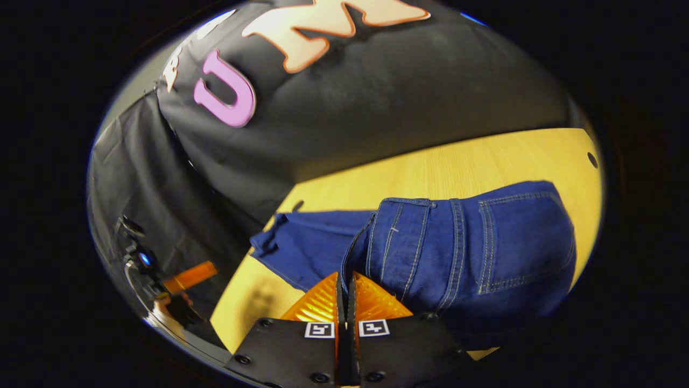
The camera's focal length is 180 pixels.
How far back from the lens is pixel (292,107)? 41.0 cm
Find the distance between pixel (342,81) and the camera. 32.0 cm
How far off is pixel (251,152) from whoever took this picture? 58.7 cm
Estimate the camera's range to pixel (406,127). 38.0 cm
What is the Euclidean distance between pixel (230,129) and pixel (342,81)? 48.1 cm
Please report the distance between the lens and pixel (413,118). 35.5 cm
